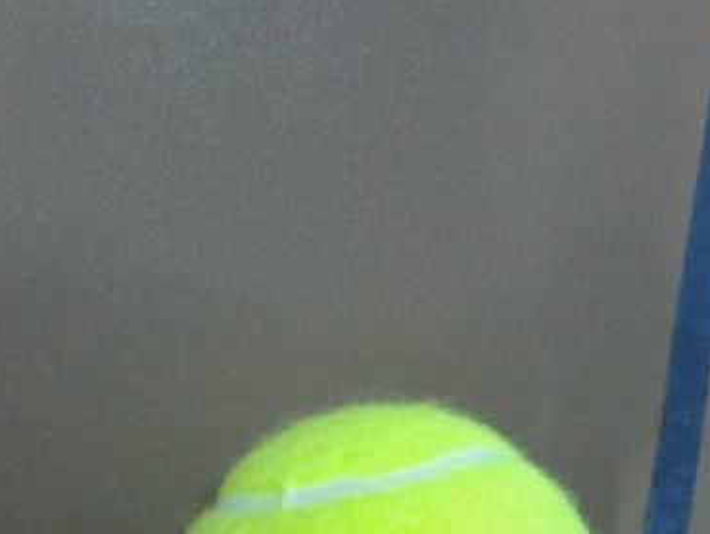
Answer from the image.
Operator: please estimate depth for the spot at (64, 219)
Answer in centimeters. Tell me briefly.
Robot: From the lens, the spot at (64, 219) is about 16.4 cm away.
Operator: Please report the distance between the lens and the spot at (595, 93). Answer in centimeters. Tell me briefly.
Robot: From the viewpoint of this photo, the spot at (595, 93) is 18.9 cm away.
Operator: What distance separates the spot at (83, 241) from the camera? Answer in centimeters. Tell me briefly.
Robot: The spot at (83, 241) sits 16.5 cm from the camera.
